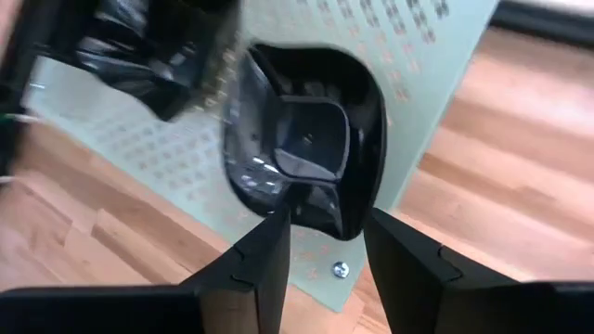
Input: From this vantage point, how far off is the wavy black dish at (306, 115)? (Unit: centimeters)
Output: 15.3
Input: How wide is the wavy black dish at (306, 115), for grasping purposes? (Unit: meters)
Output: 0.088
